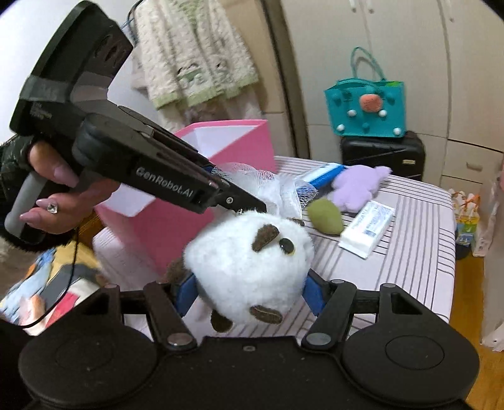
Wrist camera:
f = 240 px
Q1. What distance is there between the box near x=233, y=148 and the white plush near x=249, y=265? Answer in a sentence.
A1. The vector from the box to the white plush has a length of 230 millimetres.

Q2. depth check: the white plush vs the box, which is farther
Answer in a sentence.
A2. Of the white plush and the box, the more distant from the viewpoint is the box.

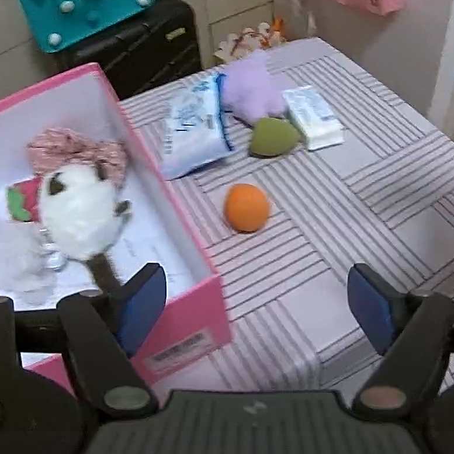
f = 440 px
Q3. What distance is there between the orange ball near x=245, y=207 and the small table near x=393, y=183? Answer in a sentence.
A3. The vector from the orange ball to the small table has a length of 154 millimetres.

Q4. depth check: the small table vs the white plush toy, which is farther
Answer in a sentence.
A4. Of the small table and the white plush toy, the more distant from the viewpoint is the small table.

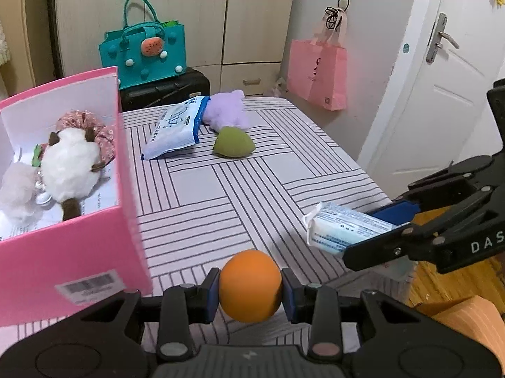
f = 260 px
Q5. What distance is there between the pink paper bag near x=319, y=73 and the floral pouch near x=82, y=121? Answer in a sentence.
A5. The vector from the pink paper bag near x=319, y=73 to the floral pouch has a length of 898 millimetres.

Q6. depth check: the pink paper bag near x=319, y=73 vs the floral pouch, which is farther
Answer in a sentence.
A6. Of the pink paper bag near x=319, y=73 and the floral pouch, the more distant from the viewpoint is the pink paper bag.

